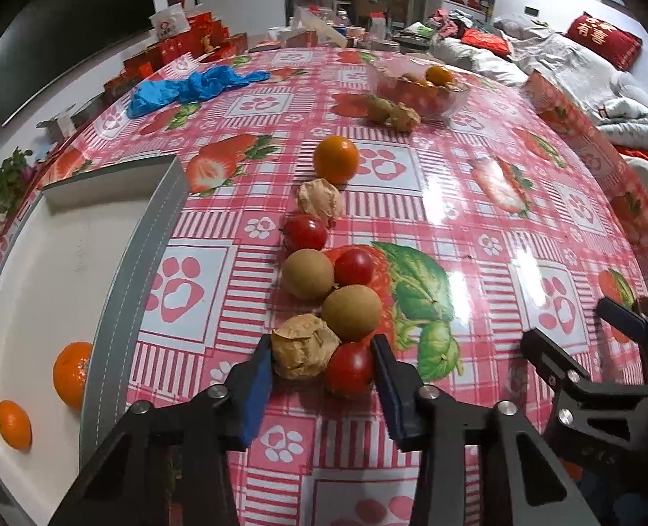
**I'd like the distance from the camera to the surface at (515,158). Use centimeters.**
23.0 centimeters

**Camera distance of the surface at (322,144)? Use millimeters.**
170 millimeters

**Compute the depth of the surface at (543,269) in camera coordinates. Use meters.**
0.151 meters

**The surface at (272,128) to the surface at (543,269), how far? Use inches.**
10.6 inches

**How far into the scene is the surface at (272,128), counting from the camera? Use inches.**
9.4 inches

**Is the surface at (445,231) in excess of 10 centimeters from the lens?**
yes

